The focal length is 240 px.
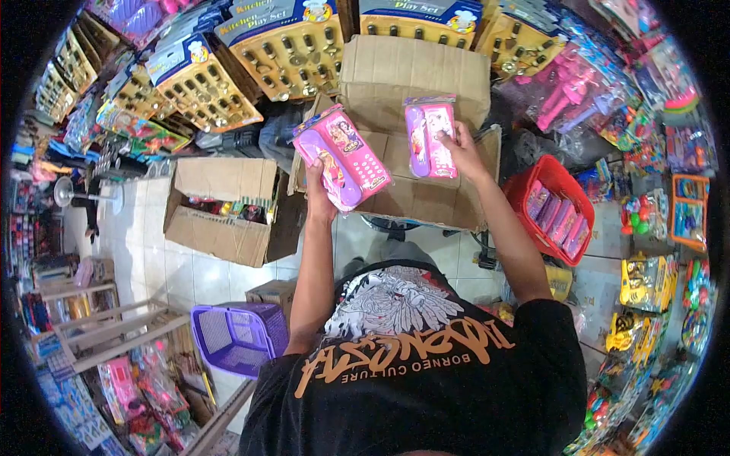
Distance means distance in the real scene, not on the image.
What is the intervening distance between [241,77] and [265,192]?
404 mm

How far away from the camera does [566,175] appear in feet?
2.085

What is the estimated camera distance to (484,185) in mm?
403

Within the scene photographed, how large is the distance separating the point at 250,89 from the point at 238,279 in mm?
1341

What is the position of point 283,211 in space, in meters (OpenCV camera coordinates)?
(-0.259, -0.055, 0.703)

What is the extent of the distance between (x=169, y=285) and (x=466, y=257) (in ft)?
7.994

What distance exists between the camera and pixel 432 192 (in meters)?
0.731

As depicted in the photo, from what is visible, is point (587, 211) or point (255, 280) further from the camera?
point (255, 280)

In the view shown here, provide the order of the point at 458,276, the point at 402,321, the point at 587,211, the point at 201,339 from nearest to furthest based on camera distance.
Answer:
the point at 402,321, the point at 587,211, the point at 201,339, the point at 458,276

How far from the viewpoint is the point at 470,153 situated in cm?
40.9

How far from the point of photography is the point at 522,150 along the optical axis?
2.706 feet

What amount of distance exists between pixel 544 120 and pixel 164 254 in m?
2.693

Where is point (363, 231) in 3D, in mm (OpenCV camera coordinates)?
(-20, 20, 1618)

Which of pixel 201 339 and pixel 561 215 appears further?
pixel 201 339

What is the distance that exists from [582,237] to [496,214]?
25.30 inches

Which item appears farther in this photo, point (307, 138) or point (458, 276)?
point (458, 276)

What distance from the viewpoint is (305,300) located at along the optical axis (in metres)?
0.404

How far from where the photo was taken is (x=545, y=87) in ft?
1.965

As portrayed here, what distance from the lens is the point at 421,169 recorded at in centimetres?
49.5

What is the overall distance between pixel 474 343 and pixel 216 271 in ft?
5.980

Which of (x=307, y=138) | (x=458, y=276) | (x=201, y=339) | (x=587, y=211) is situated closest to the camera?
(x=307, y=138)

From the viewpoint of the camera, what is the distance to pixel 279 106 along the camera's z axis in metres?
0.946

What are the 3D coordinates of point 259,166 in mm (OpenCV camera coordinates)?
(-313, -184, 619)
